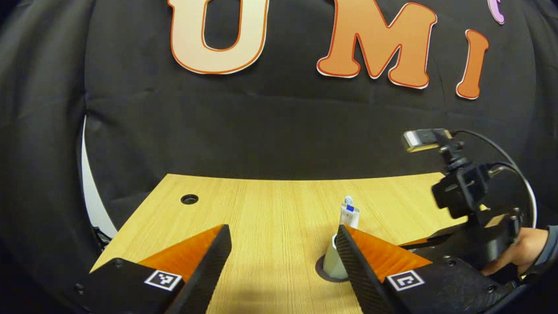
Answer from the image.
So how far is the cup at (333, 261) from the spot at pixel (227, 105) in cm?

53.9

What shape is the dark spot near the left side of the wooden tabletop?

It is round.

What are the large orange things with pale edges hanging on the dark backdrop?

Cut-out letters

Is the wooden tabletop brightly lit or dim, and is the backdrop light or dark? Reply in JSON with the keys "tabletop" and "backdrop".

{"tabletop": "brightly lit", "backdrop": "dark"}

